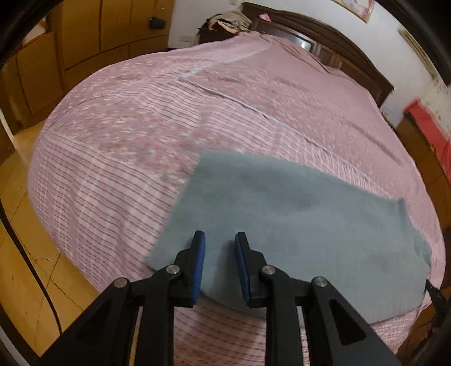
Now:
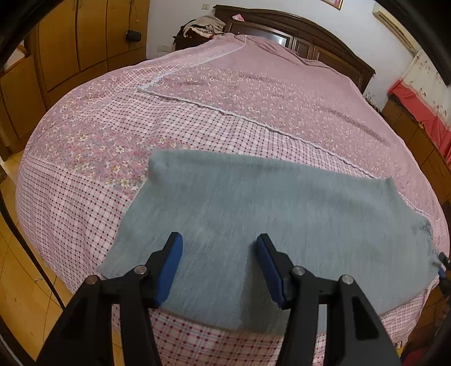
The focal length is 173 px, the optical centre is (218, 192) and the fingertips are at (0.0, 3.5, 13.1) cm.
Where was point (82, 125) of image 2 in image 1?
[119, 107]
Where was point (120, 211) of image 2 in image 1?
[168, 204]
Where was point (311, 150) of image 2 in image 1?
[340, 164]
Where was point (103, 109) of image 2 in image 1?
[143, 93]
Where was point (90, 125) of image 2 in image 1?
[128, 108]
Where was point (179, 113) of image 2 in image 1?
[226, 110]
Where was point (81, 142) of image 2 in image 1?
[118, 125]
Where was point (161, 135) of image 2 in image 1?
[210, 130]
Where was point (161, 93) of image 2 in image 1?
[205, 86]
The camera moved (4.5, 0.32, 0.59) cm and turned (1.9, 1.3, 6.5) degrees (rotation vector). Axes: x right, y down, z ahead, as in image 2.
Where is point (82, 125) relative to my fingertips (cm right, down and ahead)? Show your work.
Match in image 1: (119, 107)
Lens distortion: too large to triangulate
Estimated depth ≈ 17.4 cm
Right of the camera ≈ -19.0 cm
Down from the camera ≈ -9.4 cm
Offset = (right, down, depth) - fingertips = (-19.0, -9.4, 17.4) - (0.0, 3.5, 13.1) = (-19.0, -12.9, 4.3) cm
Is that point where the fingertips would close? no
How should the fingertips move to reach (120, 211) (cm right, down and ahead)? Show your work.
Match in image 1: (168, 204)
Lens distortion: too large to triangulate
Estimated depth ≈ 14.5 cm
Right of the camera ≈ -9.3 cm
Down from the camera ≈ 1.8 cm
Offset = (right, down, depth) - fingertips = (-9.3, 1.8, 14.5) - (0.0, 3.5, 13.1) = (-9.3, -1.7, 1.4) cm
Is that point where the fingertips would close? no
